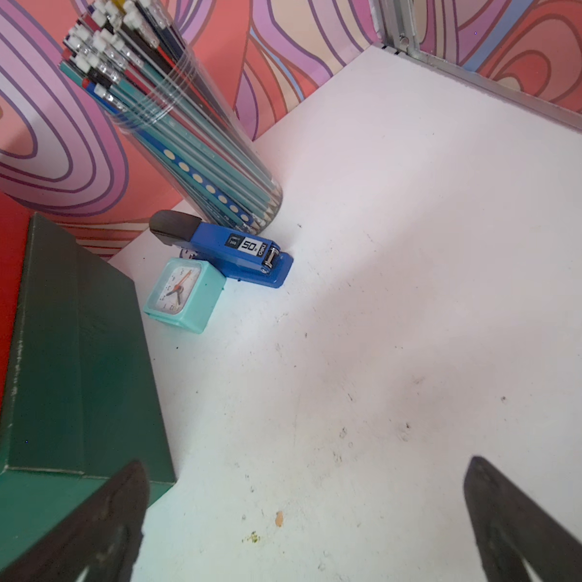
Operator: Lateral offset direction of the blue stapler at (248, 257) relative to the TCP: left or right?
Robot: left
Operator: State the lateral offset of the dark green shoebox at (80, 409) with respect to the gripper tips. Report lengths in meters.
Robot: For the dark green shoebox at (80, 409): 0.152 meters left.
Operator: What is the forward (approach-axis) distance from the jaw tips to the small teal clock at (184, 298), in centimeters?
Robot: I'd say 20.4 centimeters.
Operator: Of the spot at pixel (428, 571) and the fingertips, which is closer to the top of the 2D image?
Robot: The fingertips are closer to the top edge than the spot at pixel (428, 571).
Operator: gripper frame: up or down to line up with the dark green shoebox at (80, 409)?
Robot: For pointing at the dark green shoebox at (80, 409), the required vertical shift in the gripper frame is down.
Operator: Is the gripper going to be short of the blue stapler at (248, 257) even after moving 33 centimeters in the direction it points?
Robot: No
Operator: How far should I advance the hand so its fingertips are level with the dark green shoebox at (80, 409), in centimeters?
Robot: Estimated 9.6 centimeters.
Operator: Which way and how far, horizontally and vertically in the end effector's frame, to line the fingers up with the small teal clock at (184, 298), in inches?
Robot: Aligning the claw with the small teal clock at (184, 298) in the tool frame takes 4.7 inches left and 2.1 inches down.
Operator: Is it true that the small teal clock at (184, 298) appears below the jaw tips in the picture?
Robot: No.
